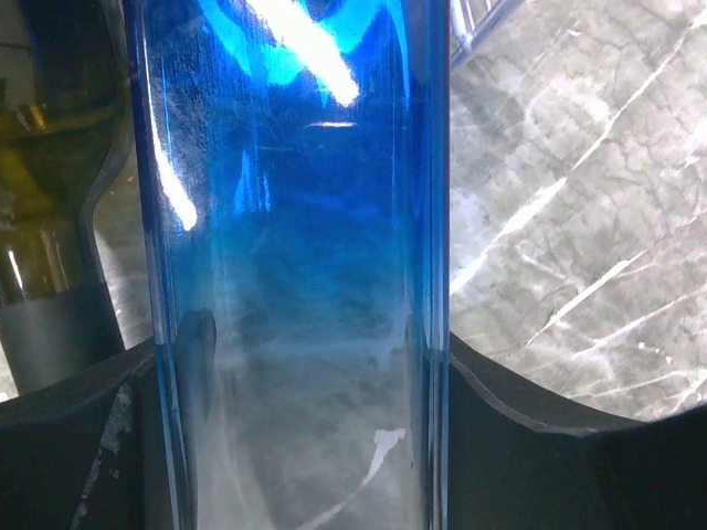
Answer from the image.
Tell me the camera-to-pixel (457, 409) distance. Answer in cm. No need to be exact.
10
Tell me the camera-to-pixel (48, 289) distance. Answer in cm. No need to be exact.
12
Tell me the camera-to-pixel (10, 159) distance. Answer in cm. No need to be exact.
11
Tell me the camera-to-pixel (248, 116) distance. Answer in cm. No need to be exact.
9
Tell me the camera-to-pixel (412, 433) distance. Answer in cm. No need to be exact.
11
